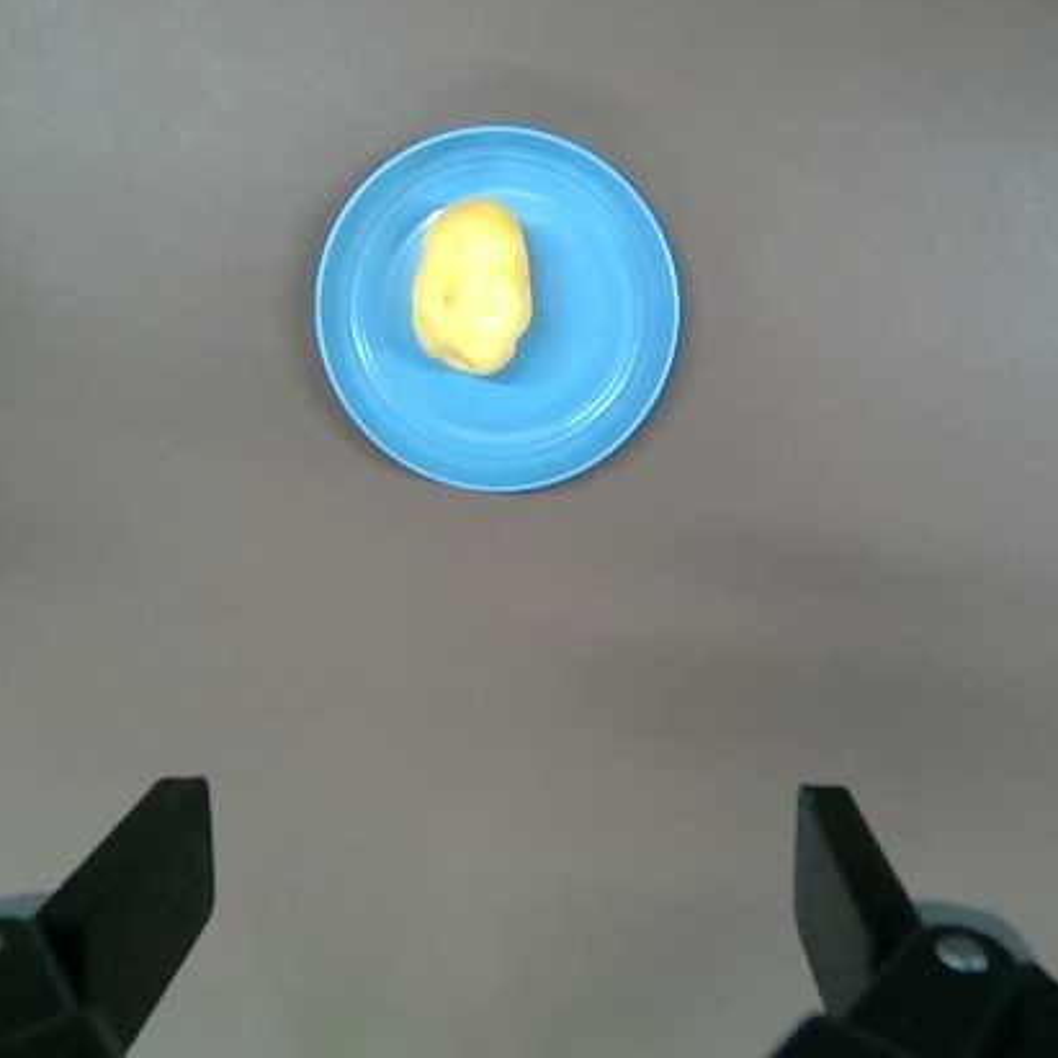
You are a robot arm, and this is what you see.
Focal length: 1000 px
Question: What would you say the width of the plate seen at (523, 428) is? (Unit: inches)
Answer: It measures about 7.8 in.

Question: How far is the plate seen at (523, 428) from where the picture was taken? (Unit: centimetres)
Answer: 56.6 cm.

